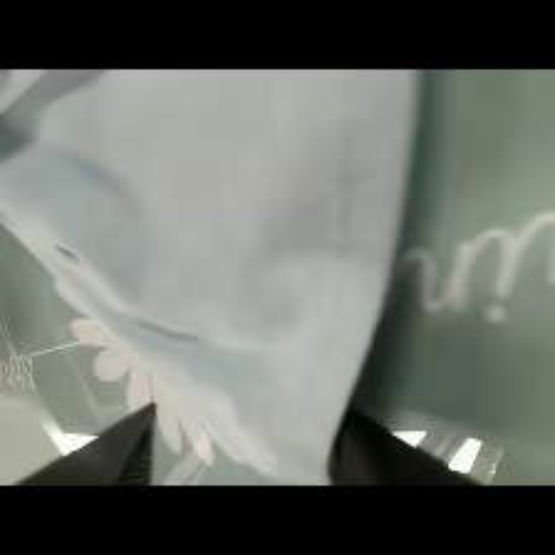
Question: I want to know how far the spot at column 112, row 469 is from the camera.
A. 8.1 cm
B. 14.4 cm
C. 25.5 cm
Answer: B

Question: Is the spot at column 137, row 449 nearer to the camera than the spot at column 491, row 115, or the other way round?
A. the spot at column 137, row 449
B. the spot at column 491, row 115
Answer: B

Question: What's the distance from my viewpoint to the spot at column 48, row 454?
A. 56.6 cm
B. 203.7 cm
C. 107.4 cm
D. 29.8 cm
Answer: D

Question: What distance is the spot at column 137, row 452 from the camera at?
A. 16.6 cm
B. 24.7 cm
Answer: A

Question: What is the distance between the camera and the spot at column 514, row 142?
A. 9.6 cm
B. 3.5 cm
C. 5.8 cm
Answer: A

Question: Please tell me the depth of the spot at column 481, row 125 as seen from the camera.
A. 15.7 cm
B. 9.8 cm
Answer: B

Question: Based on this photo, what's the distance between the spot at column 137, row 449 and the spot at column 48, row 454?
A. 15.4 cm
B. 8.9 cm
Answer: A

